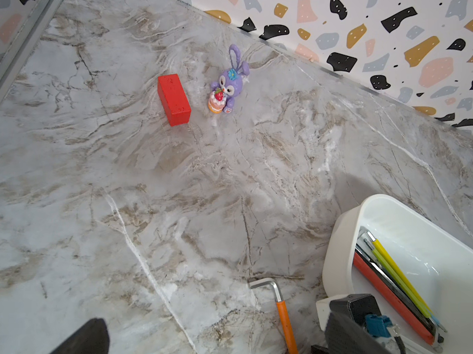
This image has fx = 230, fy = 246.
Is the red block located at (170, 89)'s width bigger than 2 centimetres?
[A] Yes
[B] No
[A] Yes

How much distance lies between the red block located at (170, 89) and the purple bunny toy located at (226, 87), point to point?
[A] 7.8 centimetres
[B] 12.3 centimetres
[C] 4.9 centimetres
[A] 7.8 centimetres

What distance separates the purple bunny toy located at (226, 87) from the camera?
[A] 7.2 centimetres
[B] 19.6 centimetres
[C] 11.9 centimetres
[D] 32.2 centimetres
[D] 32.2 centimetres

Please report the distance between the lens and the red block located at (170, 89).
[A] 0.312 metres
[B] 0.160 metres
[A] 0.312 metres

